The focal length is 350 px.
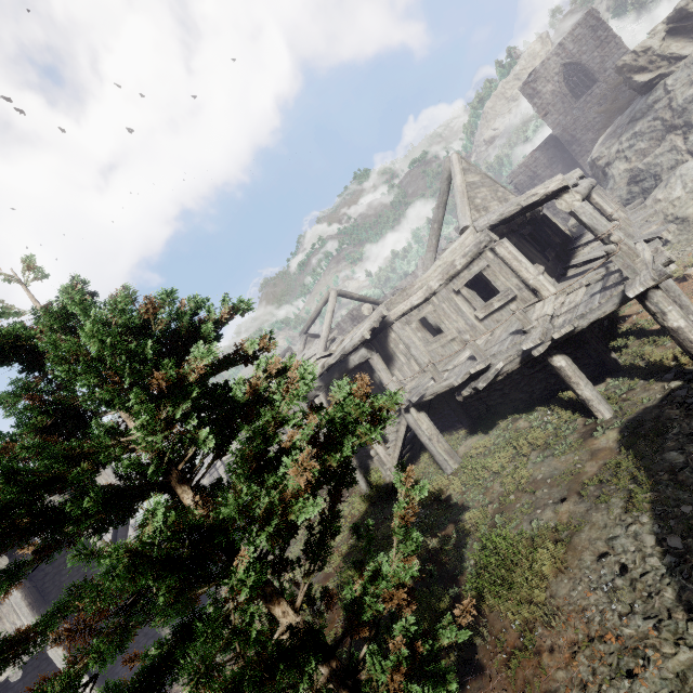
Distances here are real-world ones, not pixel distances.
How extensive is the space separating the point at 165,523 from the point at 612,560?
651cm

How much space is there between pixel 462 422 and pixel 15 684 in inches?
784

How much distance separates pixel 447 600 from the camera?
22.2 feet

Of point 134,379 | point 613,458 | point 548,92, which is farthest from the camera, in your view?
point 548,92

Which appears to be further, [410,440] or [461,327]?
[410,440]

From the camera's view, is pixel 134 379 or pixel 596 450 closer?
pixel 134 379

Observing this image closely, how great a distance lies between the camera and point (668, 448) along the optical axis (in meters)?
6.28

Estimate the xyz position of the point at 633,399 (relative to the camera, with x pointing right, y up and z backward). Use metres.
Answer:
(6.63, -1.21, -8.00)

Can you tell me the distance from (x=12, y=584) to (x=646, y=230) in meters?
14.9

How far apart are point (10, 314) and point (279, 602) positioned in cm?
445

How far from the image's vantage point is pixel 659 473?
5961 millimetres

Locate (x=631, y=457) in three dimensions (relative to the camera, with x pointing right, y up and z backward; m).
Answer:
(5.45, -2.12, -6.62)

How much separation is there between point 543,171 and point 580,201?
27935 mm

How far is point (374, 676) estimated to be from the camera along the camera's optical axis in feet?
11.1

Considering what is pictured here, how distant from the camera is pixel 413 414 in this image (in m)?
11.5

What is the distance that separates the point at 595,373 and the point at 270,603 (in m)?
10.3

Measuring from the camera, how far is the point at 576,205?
9016 millimetres

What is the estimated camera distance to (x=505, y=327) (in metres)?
10.8

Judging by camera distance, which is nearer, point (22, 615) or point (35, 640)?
point (35, 640)

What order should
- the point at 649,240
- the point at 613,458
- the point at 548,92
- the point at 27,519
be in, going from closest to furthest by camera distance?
the point at 27,519 → the point at 613,458 → the point at 649,240 → the point at 548,92

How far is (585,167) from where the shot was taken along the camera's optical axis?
2833 cm

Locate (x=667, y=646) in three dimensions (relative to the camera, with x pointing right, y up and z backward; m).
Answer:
(3.77, -3.53, -4.07)

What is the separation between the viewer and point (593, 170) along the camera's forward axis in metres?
19.6
